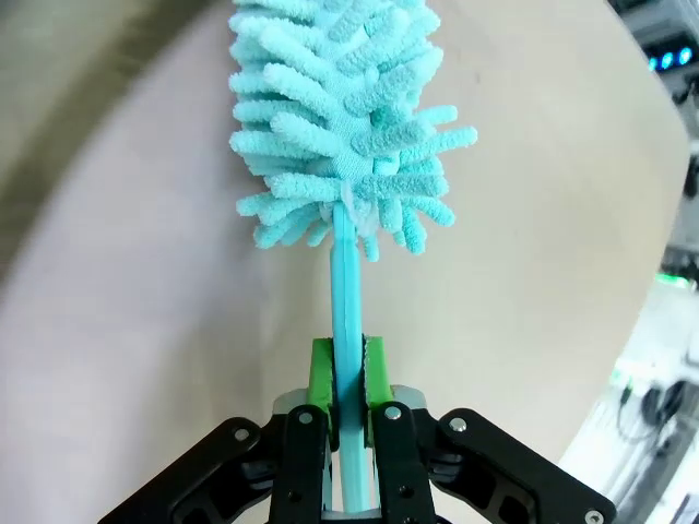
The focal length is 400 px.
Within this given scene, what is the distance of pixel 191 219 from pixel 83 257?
0.200 feet

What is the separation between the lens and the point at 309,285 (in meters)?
0.205

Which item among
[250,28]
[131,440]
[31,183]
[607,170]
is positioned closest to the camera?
[250,28]

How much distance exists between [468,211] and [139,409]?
22.0cm

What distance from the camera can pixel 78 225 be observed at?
166 mm

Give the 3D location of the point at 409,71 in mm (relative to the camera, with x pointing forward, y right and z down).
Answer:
(109, 18, -60)

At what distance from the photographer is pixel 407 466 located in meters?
0.085

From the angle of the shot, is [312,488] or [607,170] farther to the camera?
[607,170]

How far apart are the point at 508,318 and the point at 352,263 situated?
161 mm

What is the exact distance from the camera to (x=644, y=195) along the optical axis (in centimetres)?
29.2

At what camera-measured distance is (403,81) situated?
0.110m

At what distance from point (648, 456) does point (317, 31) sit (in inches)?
34.03

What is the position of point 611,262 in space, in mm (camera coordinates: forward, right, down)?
(278, 215, -4)

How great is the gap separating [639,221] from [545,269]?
0.451 ft

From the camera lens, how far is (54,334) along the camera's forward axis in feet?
0.541

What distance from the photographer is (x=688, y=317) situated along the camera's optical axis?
0.342 metres

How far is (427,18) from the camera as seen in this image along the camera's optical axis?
0.383ft

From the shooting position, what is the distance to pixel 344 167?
4.60 inches

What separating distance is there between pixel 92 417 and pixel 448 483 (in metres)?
0.185

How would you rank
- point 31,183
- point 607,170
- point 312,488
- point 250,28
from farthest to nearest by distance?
point 607,170
point 31,183
point 250,28
point 312,488

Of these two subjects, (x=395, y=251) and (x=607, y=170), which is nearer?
(x=395, y=251)

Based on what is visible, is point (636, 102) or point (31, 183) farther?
point (636, 102)

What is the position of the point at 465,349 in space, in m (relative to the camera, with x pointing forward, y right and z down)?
(0.238, 0.072, 0.051)
